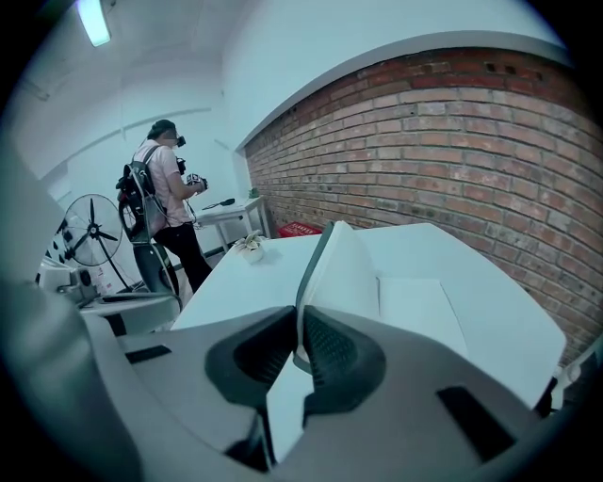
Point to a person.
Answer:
(170, 211)

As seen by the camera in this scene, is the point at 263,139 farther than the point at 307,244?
Yes

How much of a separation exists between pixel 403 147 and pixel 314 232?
75.7cm

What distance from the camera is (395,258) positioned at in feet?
1.047

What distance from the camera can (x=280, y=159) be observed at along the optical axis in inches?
45.75

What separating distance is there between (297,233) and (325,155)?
576mm

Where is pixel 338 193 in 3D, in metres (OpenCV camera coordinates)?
(0.225, -0.269, 0.811)

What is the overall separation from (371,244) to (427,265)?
16.3 centimetres

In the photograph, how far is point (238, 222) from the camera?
2.045 metres

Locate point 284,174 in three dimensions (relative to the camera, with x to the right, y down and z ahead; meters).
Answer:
(-0.152, -0.570, 1.198)

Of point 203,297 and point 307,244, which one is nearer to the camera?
point 203,297

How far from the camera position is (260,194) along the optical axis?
1.795 meters

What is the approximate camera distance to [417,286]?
8.74 inches

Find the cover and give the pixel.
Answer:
(338, 267)

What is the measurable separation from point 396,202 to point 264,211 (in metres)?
1.468

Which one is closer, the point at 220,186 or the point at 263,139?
the point at 263,139

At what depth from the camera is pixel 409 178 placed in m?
0.477

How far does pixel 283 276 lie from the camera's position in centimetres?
32.6

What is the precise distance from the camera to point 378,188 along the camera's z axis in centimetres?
60.8
